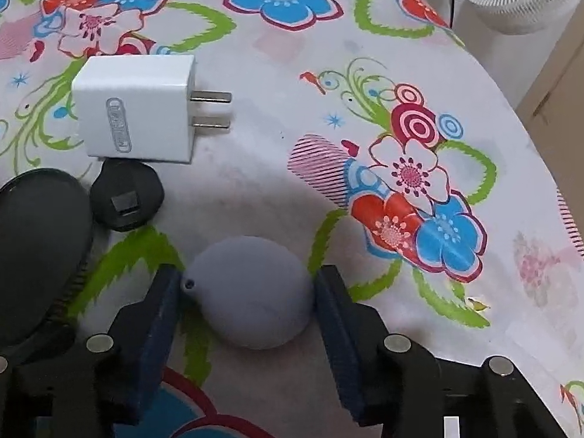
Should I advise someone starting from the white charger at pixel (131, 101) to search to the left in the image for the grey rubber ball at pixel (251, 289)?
no

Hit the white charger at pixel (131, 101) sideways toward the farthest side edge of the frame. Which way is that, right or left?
right

